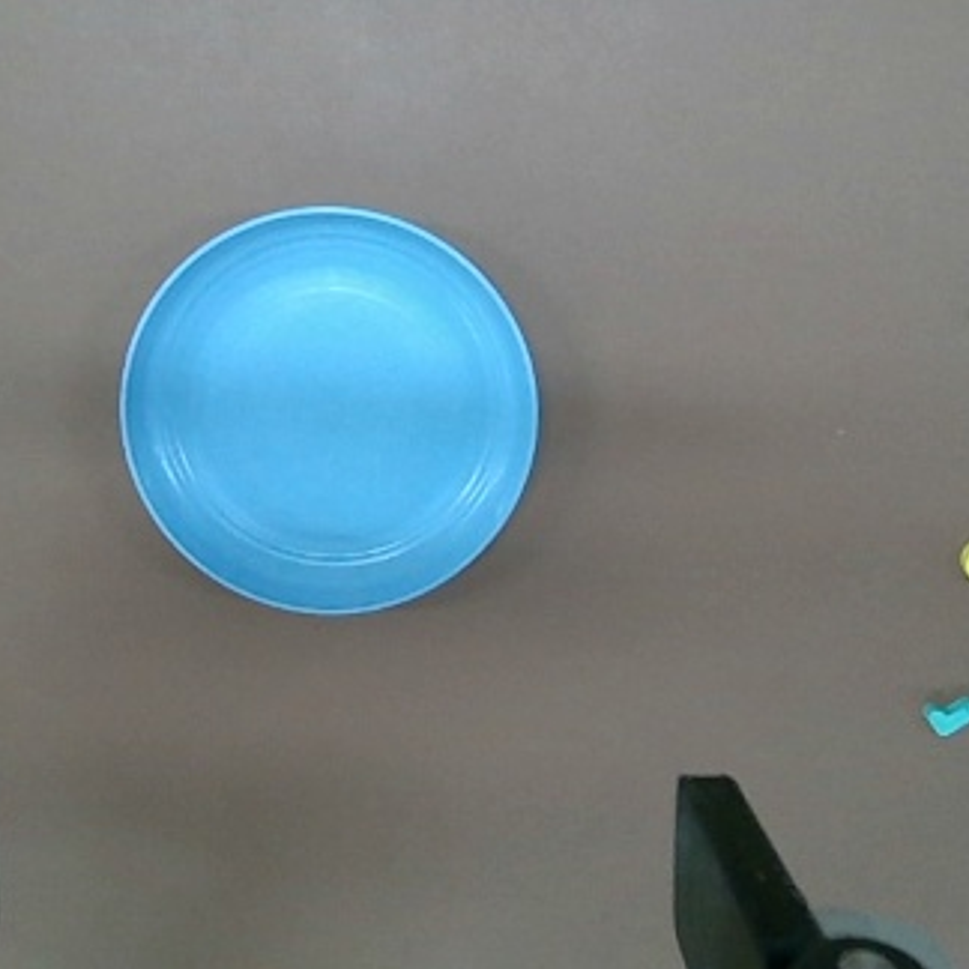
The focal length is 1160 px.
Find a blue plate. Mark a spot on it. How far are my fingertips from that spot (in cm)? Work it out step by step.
Where the fingertips would meet: at (337, 801), depth: about 16.4 cm
Blue plate: at (330, 402), depth: about 57.0 cm
Ahead = object depth - fingertip depth = 57.0 - 16.4 = 40.6 cm
Right of the fingertips: about -2.9 cm
Down from the fingertips: about -4.3 cm
Distance = sqrt(ahead^2 + right^2 + down^2) = sqrt(40.6^2 + (-2.9)^2 + (-4.3)^2) = 40.9 cm
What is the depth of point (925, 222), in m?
0.56
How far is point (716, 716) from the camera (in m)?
0.60
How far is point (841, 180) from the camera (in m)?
0.56
